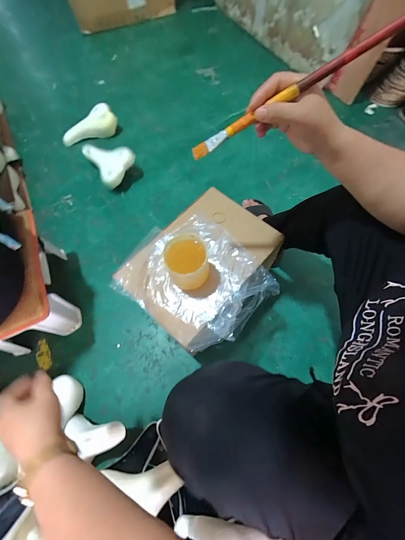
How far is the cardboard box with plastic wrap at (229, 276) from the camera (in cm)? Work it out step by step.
Edge pixels: (261, 219), (159, 325)
Physical size ~ 34.8 cm
Size in the image = sqrt((261 - 159)**2 + (325 - 219)**2) = 147 px
Focal length ~ 240 px
Depth = focal length * physical size / size in the image = 240 * 34.8 / 147 = 56.8 cm
